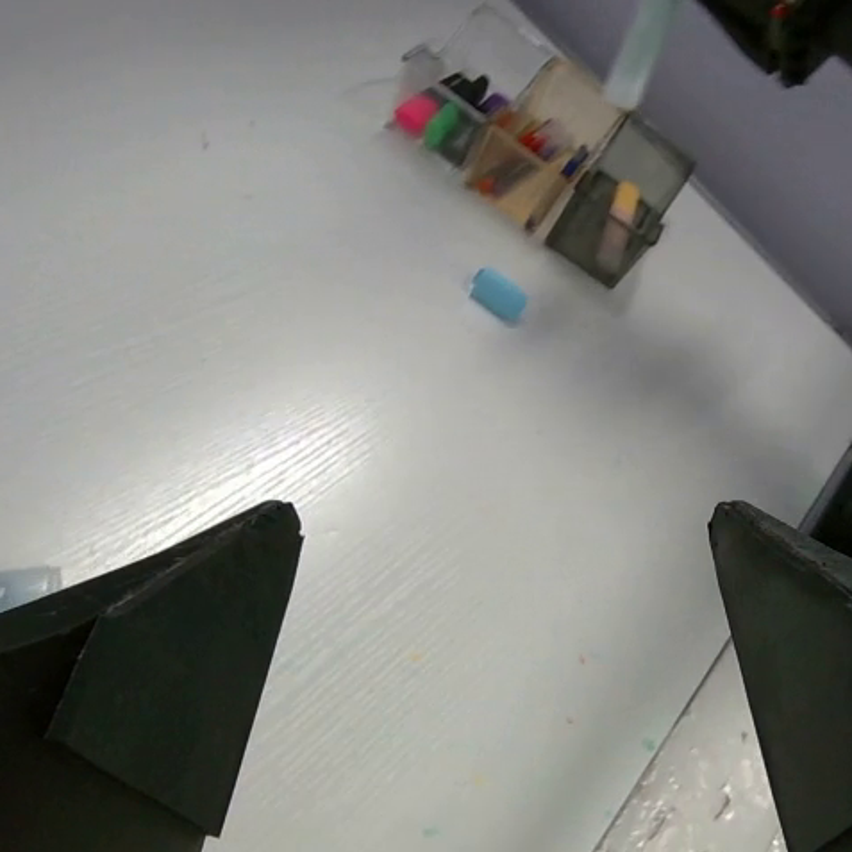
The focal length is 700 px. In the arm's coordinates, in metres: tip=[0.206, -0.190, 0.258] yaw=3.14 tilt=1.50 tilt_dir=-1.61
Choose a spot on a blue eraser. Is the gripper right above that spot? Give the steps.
Blue eraser: pixel (492, 286)
Spot straight below the gripper: (307, 735)
Offset right in the picture ≈ 0.077 m
Offset up in the picture ≈ 0.318 m
Picture right, in the arm's axes = (cos(yaw), sin(yaw)) = (cos(3.14), sin(3.14)) = (-1.000, 0.002)
Picture up, in the arm's axes = (-sin(yaw), cos(yaw)) = (-0.002, -1.000)
Move = offset right · picture right + offset up · picture up = 0.077 · (-1.000, 0.002) + 0.318 · (-0.002, -1.000) = (-0.078, -0.318) m
New position = tip + move = (0.206, -0.190) + (-0.078, -0.318) = (0.128, -0.508) m
Length of the move = √((-0.078)² + (-0.318)²) = 0.327 m
Lined up (within 0.02 m)? 0.327 ≥ 0.02, so no
